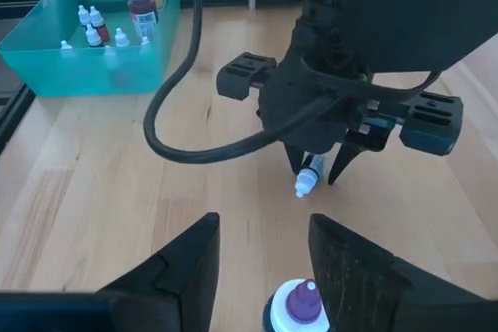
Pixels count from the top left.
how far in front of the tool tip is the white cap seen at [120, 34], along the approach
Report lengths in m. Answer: 0.368 m.
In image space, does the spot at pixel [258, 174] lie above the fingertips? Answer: Yes.
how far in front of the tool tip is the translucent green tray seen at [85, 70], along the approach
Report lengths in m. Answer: 0.310 m.
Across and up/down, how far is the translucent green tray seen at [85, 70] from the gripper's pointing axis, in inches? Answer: 7.4 in left; 1.6 in up.
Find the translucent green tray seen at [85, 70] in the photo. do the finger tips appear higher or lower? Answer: Lower.
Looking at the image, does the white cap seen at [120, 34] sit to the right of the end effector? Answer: No.
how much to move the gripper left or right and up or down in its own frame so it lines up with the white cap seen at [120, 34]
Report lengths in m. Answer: 0.160 m left; 0.083 m up.
